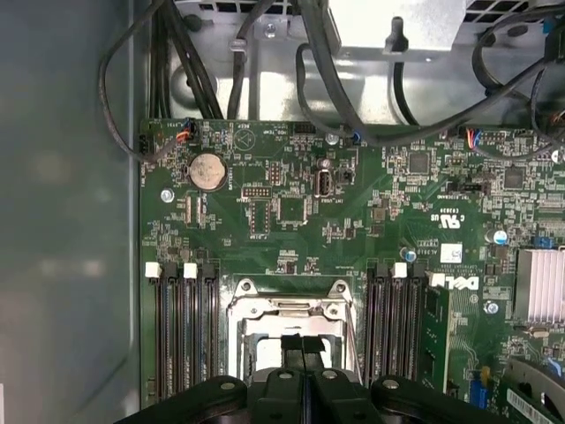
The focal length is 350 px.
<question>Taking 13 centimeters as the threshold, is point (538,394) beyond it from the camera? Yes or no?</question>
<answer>Yes</answer>
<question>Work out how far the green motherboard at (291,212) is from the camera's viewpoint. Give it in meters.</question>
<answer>Roughly 0.208 meters from the viewpoint.</answer>
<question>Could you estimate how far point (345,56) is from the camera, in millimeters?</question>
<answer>Its depth is about 130 millimeters.</answer>
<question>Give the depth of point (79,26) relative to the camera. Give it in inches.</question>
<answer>The depth is 5.6 inches.</answer>
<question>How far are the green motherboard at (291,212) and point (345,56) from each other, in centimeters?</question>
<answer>9.9 centimeters</answer>
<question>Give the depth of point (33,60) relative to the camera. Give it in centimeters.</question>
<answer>Around 11.6 centimeters.</answer>
